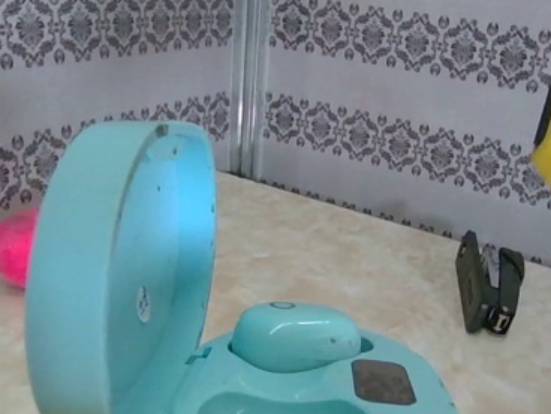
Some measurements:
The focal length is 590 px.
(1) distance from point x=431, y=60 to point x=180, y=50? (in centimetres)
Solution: The distance is about 31.6 centimetres.
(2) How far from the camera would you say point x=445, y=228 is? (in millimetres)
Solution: Roughly 793 millimetres from the viewpoint.
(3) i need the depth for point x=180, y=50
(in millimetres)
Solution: 769 millimetres from the camera.
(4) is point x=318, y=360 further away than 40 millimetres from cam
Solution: Yes.
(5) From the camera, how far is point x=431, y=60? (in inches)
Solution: About 29.3 inches.
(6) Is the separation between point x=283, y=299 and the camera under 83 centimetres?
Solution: Yes.
